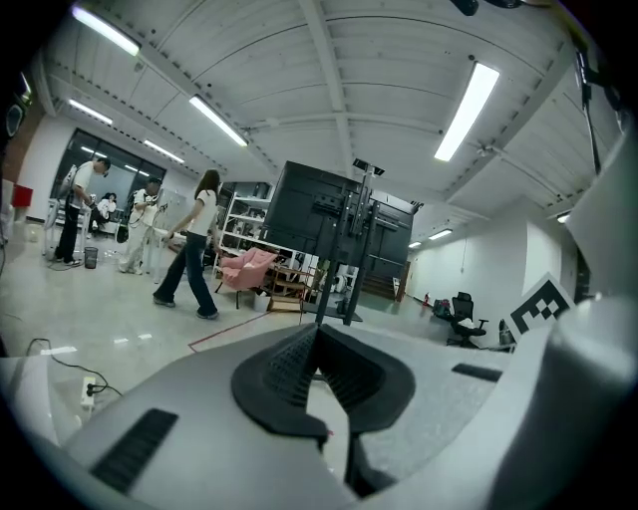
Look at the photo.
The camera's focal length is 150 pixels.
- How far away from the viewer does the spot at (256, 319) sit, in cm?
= 180
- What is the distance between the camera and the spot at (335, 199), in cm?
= 103
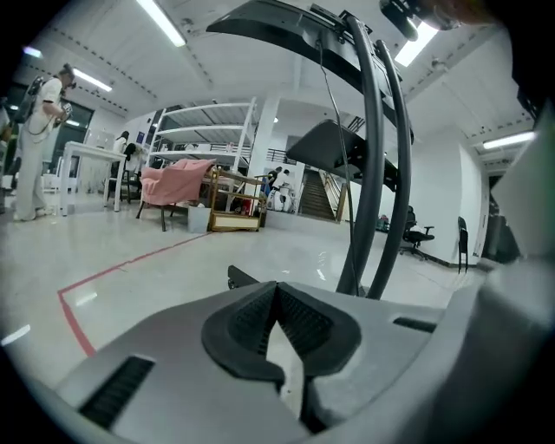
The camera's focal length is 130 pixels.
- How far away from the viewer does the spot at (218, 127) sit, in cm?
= 163
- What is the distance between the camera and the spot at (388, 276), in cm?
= 34
